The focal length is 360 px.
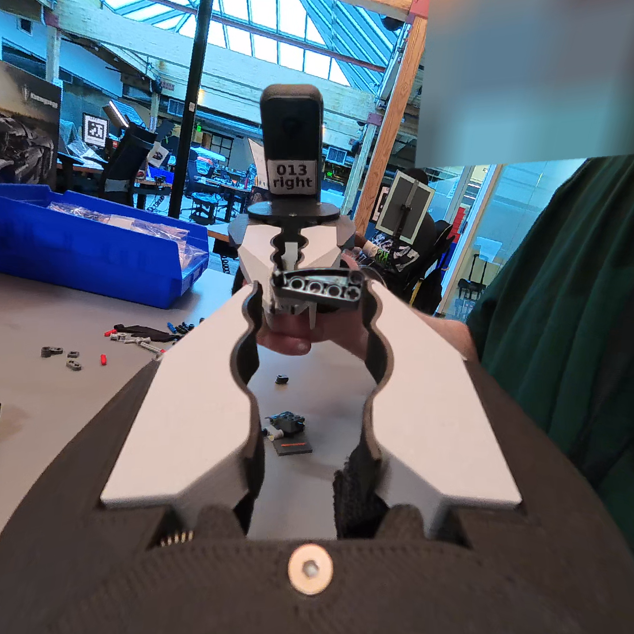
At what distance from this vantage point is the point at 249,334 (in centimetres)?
10.2

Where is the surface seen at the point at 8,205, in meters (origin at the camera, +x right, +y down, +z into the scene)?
(-0.382, -0.137, 0.439)

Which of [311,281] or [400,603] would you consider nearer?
[400,603]

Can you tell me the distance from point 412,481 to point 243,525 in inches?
7.81

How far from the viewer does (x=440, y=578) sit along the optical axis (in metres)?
0.048

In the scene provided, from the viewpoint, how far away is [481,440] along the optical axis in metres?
0.071

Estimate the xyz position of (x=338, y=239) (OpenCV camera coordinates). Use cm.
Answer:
(1.4, -5.0, 23.4)

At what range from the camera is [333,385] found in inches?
17.29

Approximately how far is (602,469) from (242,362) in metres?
0.246

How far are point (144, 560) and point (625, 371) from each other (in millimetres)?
284

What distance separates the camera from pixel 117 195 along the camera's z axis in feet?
7.970

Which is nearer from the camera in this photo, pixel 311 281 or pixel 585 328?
pixel 311 281

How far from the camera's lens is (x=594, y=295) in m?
0.260

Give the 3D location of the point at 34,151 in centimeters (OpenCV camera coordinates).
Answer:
(-45.5, -26.5, 57.3)

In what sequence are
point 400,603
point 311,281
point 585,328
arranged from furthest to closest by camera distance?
1. point 585,328
2. point 311,281
3. point 400,603

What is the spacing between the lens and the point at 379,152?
12.635 ft

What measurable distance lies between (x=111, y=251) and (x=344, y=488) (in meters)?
0.419

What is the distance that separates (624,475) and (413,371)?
0.699ft

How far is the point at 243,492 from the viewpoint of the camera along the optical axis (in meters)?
0.074

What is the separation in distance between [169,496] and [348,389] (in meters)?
0.392

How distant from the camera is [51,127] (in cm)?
59.8

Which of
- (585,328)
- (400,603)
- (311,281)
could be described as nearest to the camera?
(400,603)
